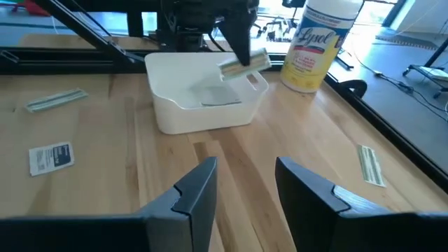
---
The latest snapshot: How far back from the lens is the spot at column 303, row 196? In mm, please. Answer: 76
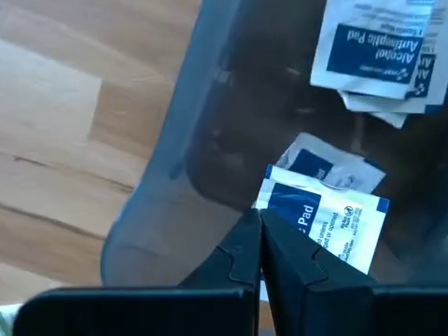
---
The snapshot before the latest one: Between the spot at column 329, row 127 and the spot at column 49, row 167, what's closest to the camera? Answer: spot at column 49, row 167
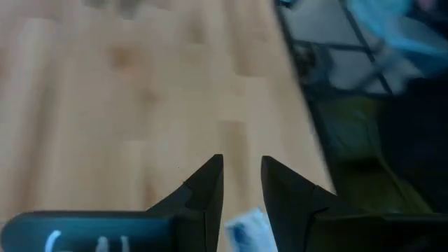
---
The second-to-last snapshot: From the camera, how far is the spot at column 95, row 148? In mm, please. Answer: 166
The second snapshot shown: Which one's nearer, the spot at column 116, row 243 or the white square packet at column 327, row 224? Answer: white square packet at column 327, row 224
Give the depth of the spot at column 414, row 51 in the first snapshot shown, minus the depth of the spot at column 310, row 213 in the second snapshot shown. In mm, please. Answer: 3829
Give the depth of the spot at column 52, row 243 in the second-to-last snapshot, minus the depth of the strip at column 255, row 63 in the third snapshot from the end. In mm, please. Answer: -171
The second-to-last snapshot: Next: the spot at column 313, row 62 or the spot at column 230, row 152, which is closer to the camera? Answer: spot at column 313, row 62
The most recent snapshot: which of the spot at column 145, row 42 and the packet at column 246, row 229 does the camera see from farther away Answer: spot at column 145, row 42
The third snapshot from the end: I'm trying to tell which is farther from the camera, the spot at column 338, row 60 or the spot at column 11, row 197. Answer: spot at column 338, row 60
